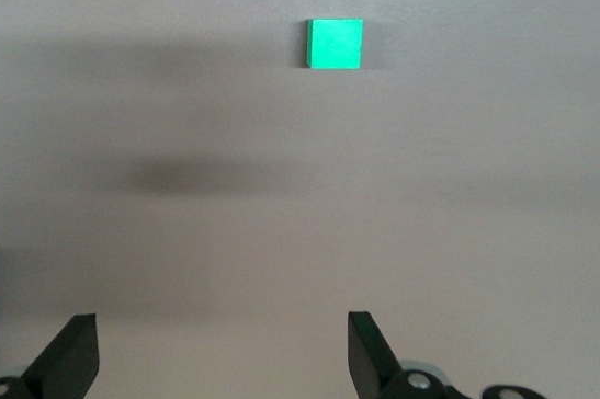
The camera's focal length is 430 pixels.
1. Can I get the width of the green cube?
4.0cm.
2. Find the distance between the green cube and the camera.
30.4cm.
